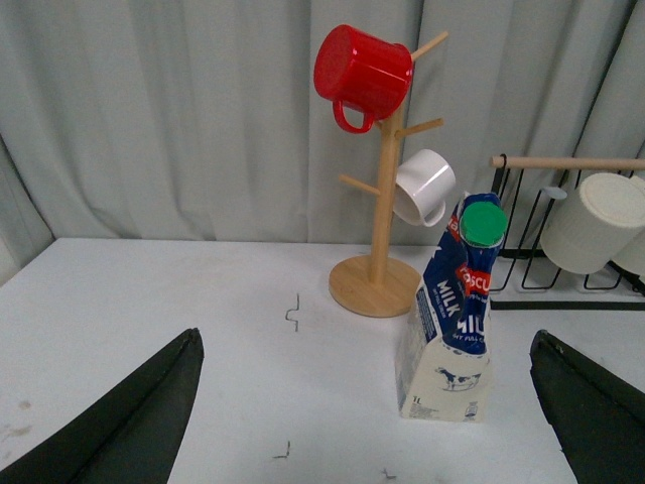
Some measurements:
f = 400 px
* **TCP proximity winner the green cap vs the wooden stand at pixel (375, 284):** the green cap
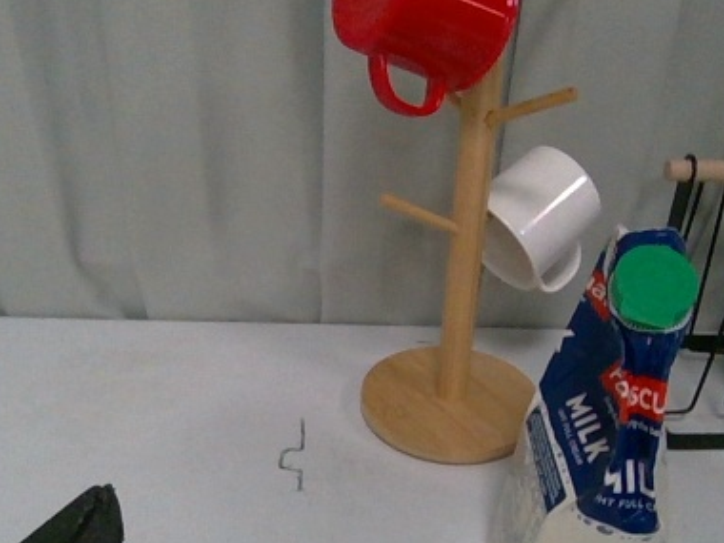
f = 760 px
* **TCP proximity winner the wooden stand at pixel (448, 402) vs the green cap:** the green cap
